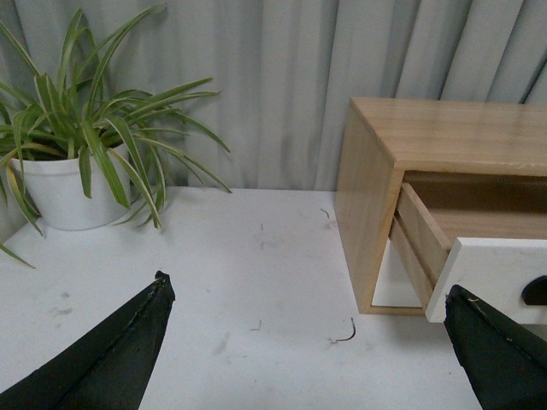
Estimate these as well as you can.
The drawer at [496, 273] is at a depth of 0.242 metres.
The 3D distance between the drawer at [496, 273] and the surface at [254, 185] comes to 0.524 metres.
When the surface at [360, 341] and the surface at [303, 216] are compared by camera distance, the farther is the surface at [303, 216].
